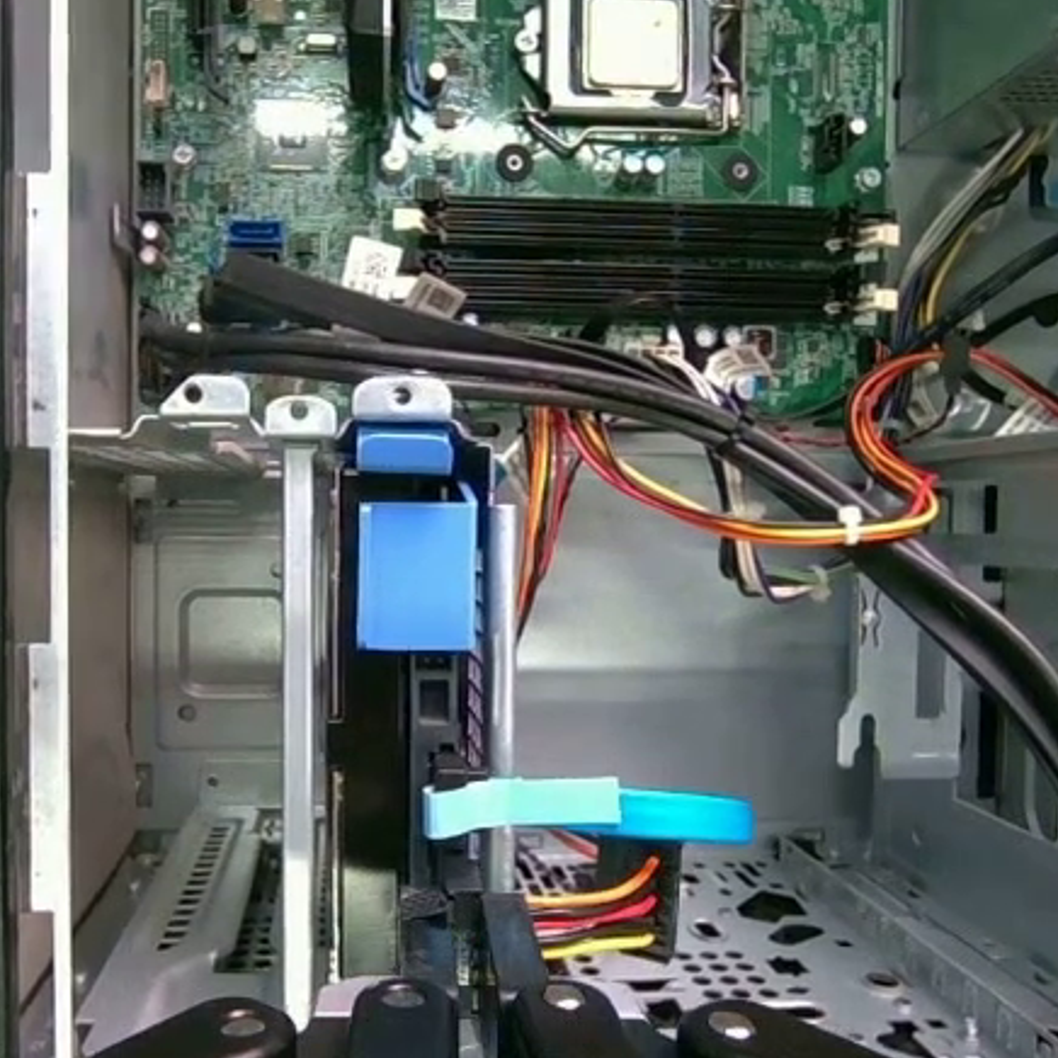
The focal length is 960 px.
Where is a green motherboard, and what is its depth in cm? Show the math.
Pixel: (253, 132)
Endpoints: (139, 137), (886, 137)
Size in pixels = 886 - 139 = 747 px
Real size ≈ 24.5 cm
Depth = focal length * real size / size in pixels = 960 * 24.5 / 747 = 31.5 cm
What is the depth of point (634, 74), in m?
0.304
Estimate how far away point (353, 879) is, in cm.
17.6
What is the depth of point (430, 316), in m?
0.238
